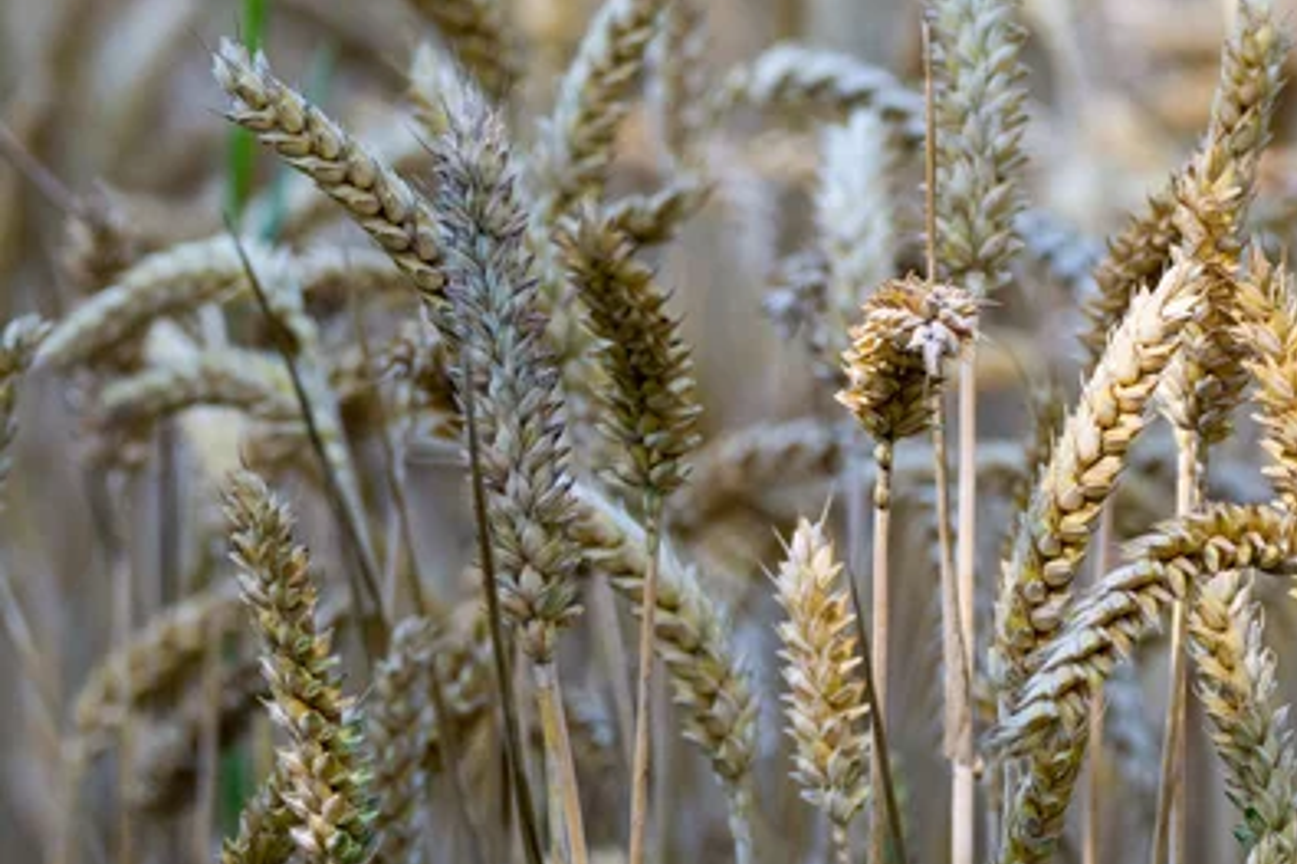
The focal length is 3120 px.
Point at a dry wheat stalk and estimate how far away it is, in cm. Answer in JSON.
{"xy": [510, 372], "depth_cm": 48.8}
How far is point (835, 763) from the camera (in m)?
0.517
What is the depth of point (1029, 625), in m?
0.495
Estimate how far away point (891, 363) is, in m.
0.487
